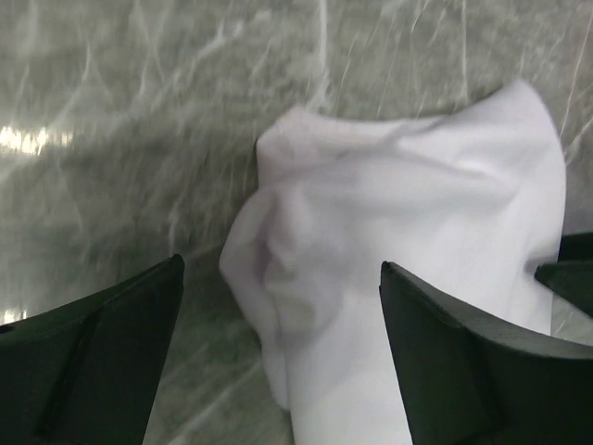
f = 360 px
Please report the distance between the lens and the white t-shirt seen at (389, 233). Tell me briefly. The range from the camera to the white t-shirt seen at (389, 233) is 7.4 in.
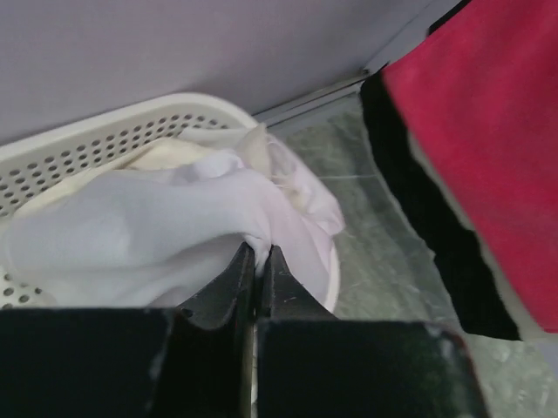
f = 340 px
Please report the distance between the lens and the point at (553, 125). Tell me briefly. The range from the camera to the point at (553, 125) is 9.4 in.
